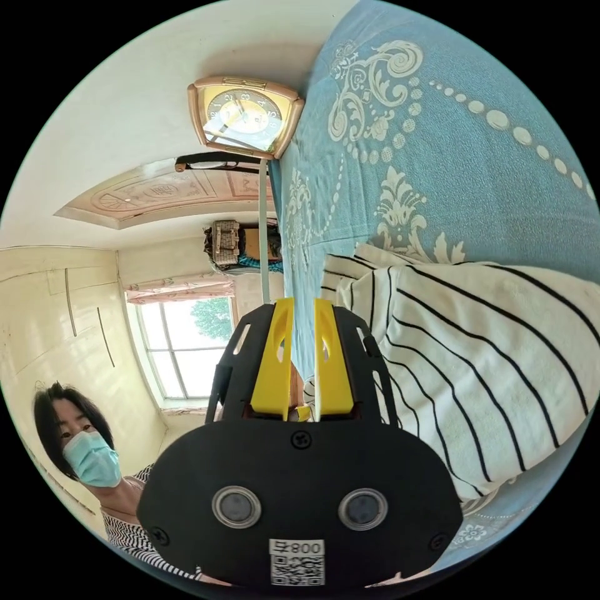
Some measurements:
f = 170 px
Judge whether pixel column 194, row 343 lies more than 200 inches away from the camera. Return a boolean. False
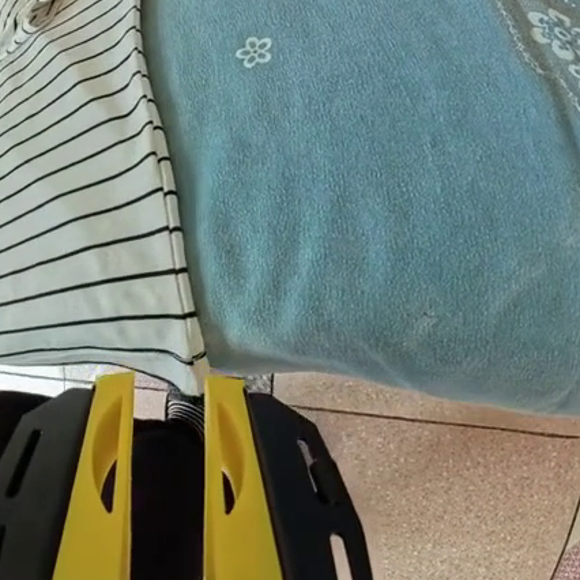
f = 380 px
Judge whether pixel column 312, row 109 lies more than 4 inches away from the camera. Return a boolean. True
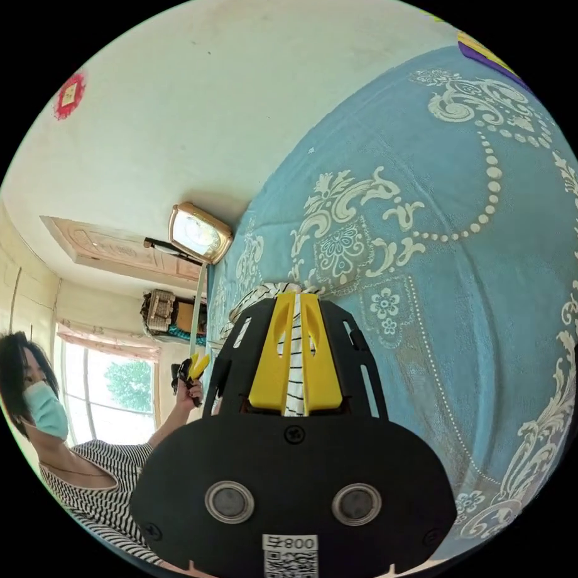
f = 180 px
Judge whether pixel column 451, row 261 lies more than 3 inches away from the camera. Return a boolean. True
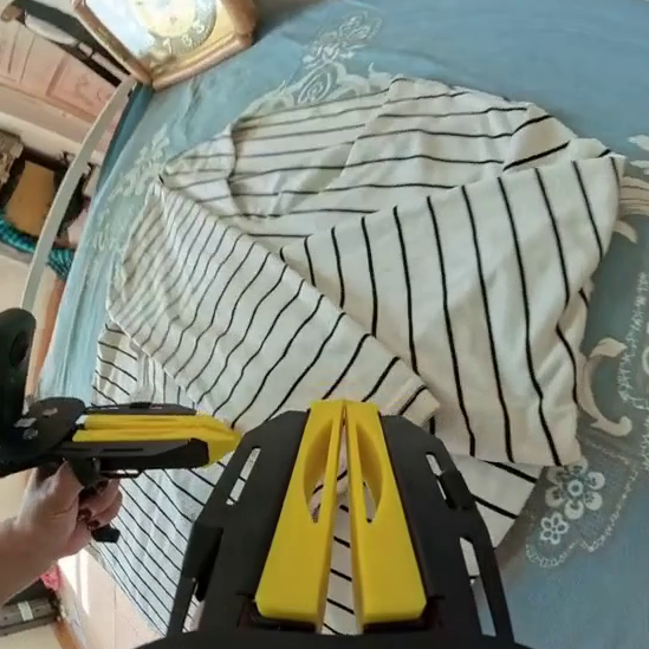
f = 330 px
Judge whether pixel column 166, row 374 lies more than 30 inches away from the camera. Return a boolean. False
